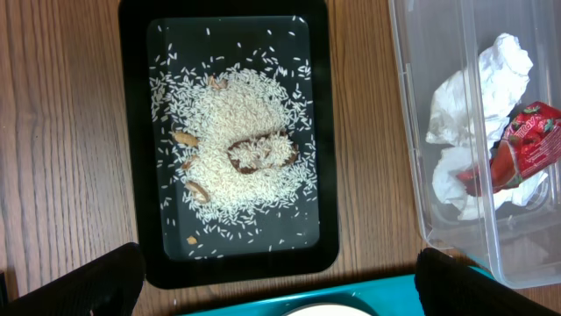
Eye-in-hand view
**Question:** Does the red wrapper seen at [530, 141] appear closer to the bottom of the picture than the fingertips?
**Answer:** no

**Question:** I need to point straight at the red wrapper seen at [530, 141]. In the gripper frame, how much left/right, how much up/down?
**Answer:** right by 10.6 inches, down by 1.8 inches

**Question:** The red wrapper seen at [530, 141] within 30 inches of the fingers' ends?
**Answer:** yes

